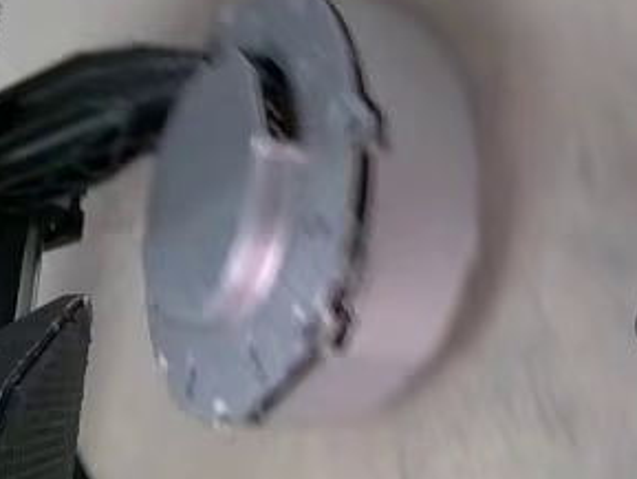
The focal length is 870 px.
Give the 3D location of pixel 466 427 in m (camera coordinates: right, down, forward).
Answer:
(0.029, 0.037, 0.176)

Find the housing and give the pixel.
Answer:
(417, 224)

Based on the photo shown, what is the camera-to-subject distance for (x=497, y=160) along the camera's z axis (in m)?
0.171

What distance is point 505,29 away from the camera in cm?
17.2

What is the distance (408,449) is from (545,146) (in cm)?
7.1

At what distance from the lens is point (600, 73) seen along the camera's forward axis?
0.154 metres

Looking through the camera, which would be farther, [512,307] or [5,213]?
[5,213]

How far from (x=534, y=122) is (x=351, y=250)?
45mm

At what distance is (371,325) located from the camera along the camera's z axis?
157mm

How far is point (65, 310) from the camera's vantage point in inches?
3.82

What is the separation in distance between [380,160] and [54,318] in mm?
75

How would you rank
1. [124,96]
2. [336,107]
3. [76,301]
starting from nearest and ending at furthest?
[76,301] → [336,107] → [124,96]

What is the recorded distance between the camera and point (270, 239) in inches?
6.40

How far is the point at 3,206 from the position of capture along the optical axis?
233mm

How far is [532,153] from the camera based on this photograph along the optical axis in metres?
0.165

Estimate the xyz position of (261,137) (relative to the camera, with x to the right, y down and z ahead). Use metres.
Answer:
(-0.011, -0.019, 0.161)

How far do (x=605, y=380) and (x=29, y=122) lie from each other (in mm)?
153

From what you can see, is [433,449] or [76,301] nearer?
[76,301]
